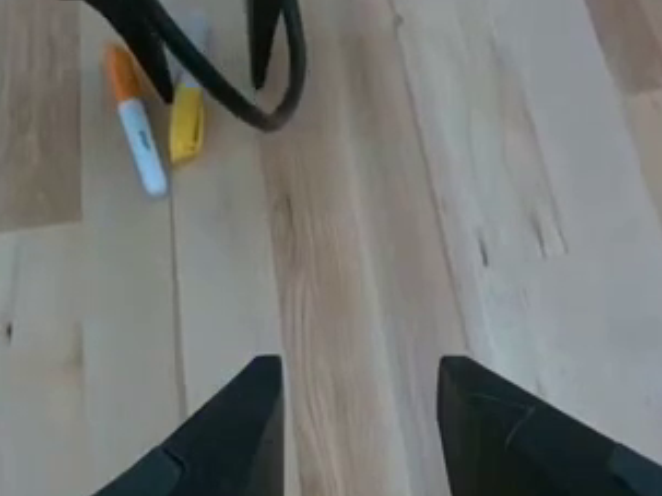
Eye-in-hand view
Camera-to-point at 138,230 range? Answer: 32.6 cm
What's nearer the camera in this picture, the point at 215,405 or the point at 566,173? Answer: the point at 215,405
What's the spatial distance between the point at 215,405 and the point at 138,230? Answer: 25.2 cm
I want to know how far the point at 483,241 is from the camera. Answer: 32.4 cm
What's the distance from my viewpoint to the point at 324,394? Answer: 29.9 cm
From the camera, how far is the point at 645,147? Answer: 34.2 cm
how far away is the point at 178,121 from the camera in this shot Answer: 33.6 cm
